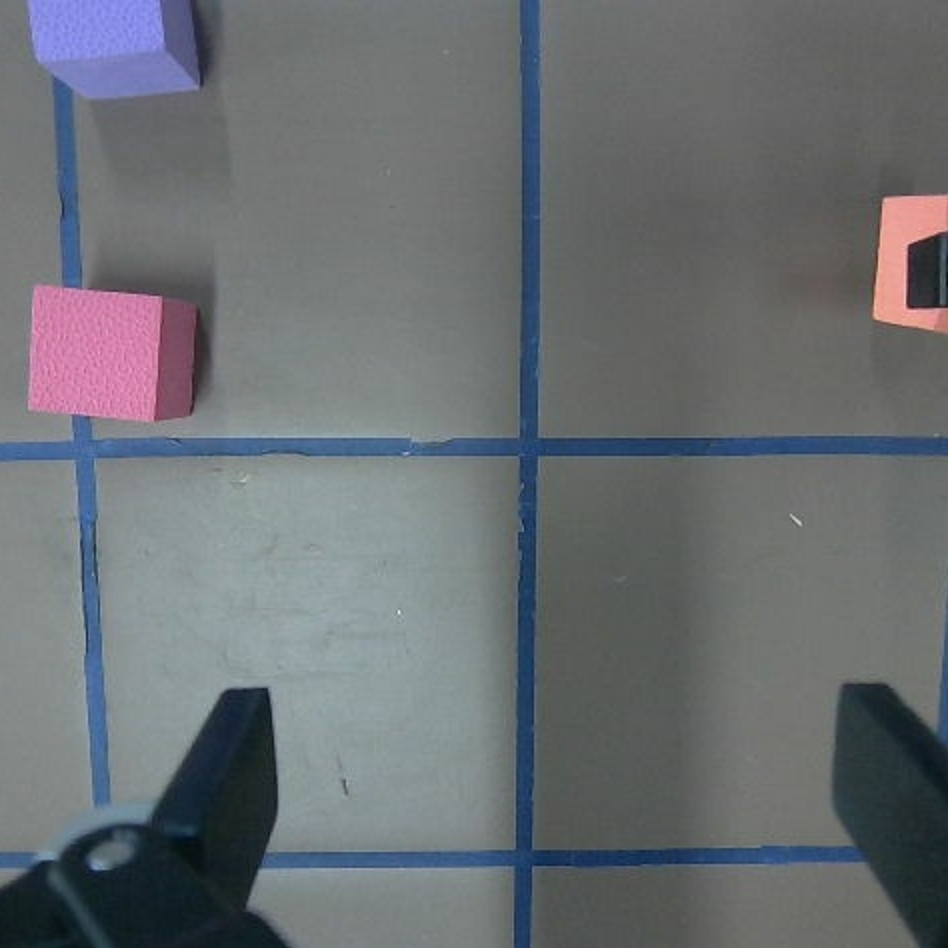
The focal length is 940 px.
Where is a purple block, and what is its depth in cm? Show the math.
Pixel: (113, 49)
Edge pixels: (35, 50), (195, 50)
Size in the image = 195 - 35 = 160 px
True size: about 7.5 cm
Depth = focal length * true size / size in the image = 940 * 7.5 / 160 = 44.1 cm
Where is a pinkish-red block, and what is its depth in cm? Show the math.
Pixel: (113, 355)
Edge pixels: (30, 347), (193, 362)
Size in the image = sqrt((193 - 30)^2 + (362 - 347)^2) = 164 px
True size: about 7.8 cm
Depth = focal length * true size / size in the image = 940 * 7.8 / 164 = 44.7 cm
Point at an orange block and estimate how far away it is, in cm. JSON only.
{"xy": [913, 219], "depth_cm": 40.1}
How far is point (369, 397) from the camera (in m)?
0.50
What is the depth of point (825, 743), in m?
0.54
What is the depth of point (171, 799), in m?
0.11
